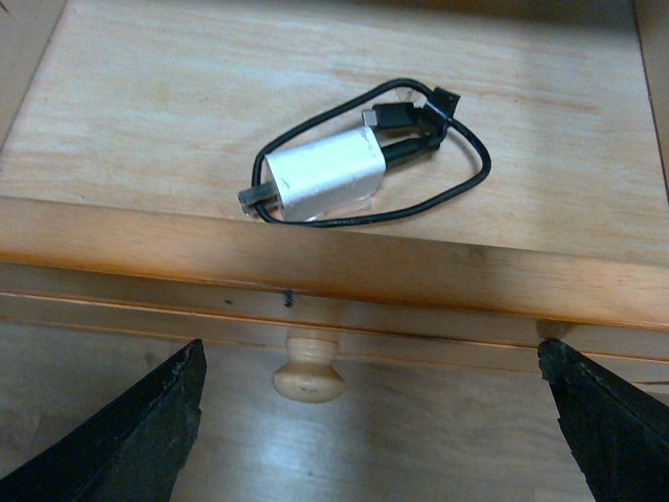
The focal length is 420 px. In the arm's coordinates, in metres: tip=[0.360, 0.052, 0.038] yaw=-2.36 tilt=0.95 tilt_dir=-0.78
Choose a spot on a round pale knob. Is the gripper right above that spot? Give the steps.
Round pale knob: pixel (308, 380)
Going straight down, the gripper lands at: (367, 349)
Gap right in the image ≈ -0.016 m
Gap up in the image ≈ -0.003 m
Image right, in the arm's axes = (cos(yaw), sin(yaw)) = (cos(-2.36), sin(-2.36)) = (-0.710, -0.704)
Image up, in the arm's axes = (-sin(yaw), cos(yaw)) = (0.704, -0.710)
Move = gap right × image right + gap up × image up = -0.016 × (-0.710, -0.704) + (-0.003) × (0.704, -0.710) = (0.009, 0.013) m
New position = tip + move = (0.360, 0.052) + (0.009, 0.013) = (0.369, 0.065) m
Length of the move = √(0.009² + 0.013²) = 0.016 m
Lined up (within 0.02 m)? 0.016 < 0.02, so yes
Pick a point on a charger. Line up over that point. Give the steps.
Charger: pixel (319, 181)
Going straight down, the gripper lands at: (367, 349)
Gap right in the image ≈ -0.015 m
Gap up in the image ≈ 0.076 m
Image right, in the arm's axes = (cos(yaw), sin(yaw)) = (cos(-2.36), sin(-2.36)) = (-0.710, -0.704)
Image up, in the arm's axes = (-sin(yaw), cos(yaw)) = (0.704, -0.710)
Move = gap right × image right + gap up × image up = -0.015 × (-0.710, -0.704) + 0.076 × (0.704, -0.710) = (0.064, -0.043) m
New position = tip + move = (0.360, 0.052) + (0.064, -0.043) = (0.424, 0.009) m
Length of the move = √(0.064² + (-0.043)²) = 0.077 m
Lined up before the move (within 0.02 m)? 0.077 ≥ 0.02, so no
